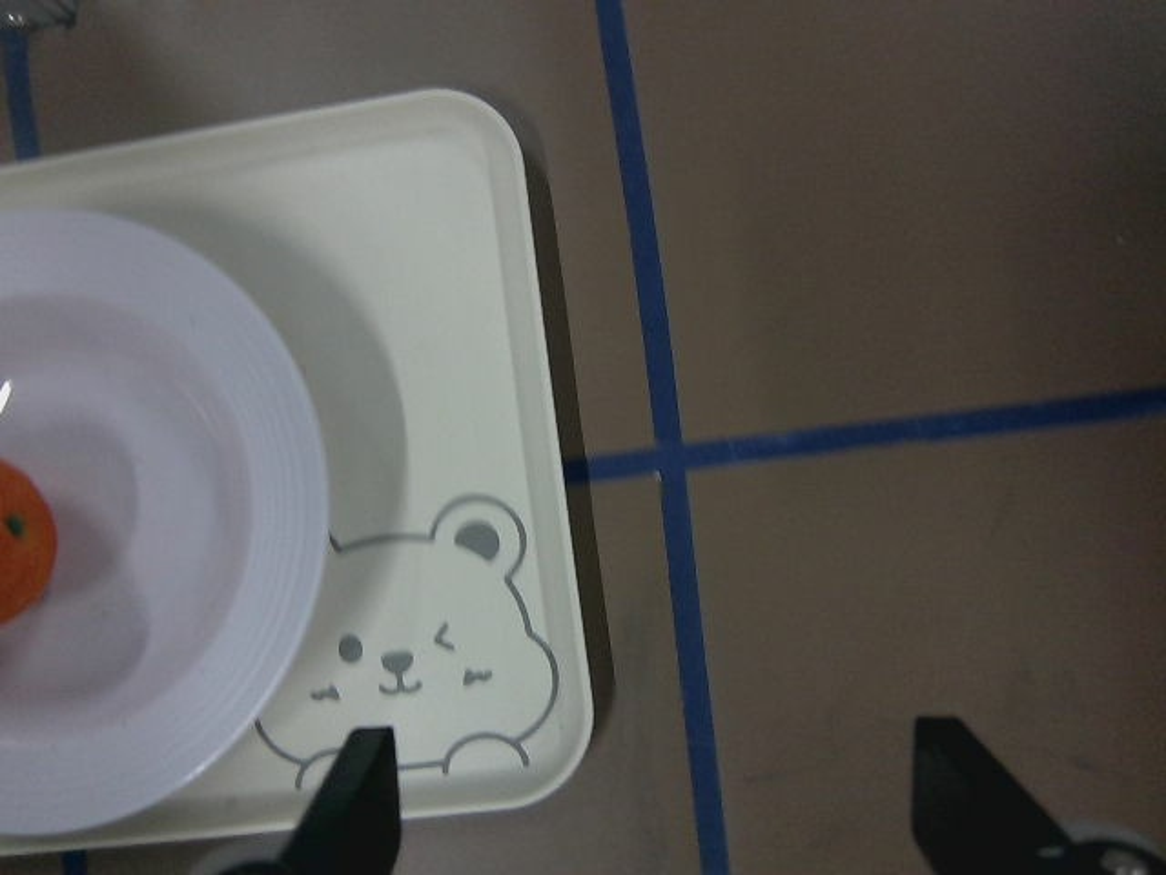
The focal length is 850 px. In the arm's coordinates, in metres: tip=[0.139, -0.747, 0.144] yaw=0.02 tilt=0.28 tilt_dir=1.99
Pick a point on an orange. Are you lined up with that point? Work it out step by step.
Orange: pixel (26, 518)
Spot straight below the gripper: (668, 655)
Error right in the image ≈ -0.236 m
Error up in the image ≈ 0.055 m
Image right, in the arm's axes = (cos(yaw), sin(yaw)) = (cos(0.02), sin(0.02)) = (1.000, 0.020)
Image up, in the arm's axes = (-sin(yaw), cos(yaw)) = (-0.020, 1.000)
Move = error right × image right + error up × image up = -0.236 × (1.000, 0.020) + 0.055 × (-0.020, 1.000) = (-0.237, 0.050) m
Target = tip + move = (0.139, -0.747) + (-0.237, 0.050) = (-0.098, -0.697) m
Length of the move = √((-0.237)² + 0.050²) = 0.242 m
Lined up (within 0.02 m)? 0.242 ≥ 0.02, so no
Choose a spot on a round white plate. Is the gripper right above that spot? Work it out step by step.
Round white plate: pixel (159, 418)
Spot straight below the gripper: (668, 655)
Error right in the image ≈ -0.192 m
Error up in the image ≈ 0.093 m
Image right, in the arm's axes = (cos(yaw), sin(yaw)) = (cos(0.02), sin(0.02)) = (1.000, 0.020)
Image up, in the arm's axes = (-sin(yaw), cos(yaw)) = (-0.020, 1.000)
Move = error right × image right + error up × image up = -0.192 × (1.000, 0.020) + 0.093 × (-0.020, 1.000) = (-0.194, 0.089) m
Target = tip + move = (0.139, -0.747) + (-0.194, 0.089) = (-0.055, -0.658) m
Length of the move = √((-0.194)² + 0.089²) = 0.213 m
Lined up (within 0.02 m)? 0.213 ≥ 0.02, so no
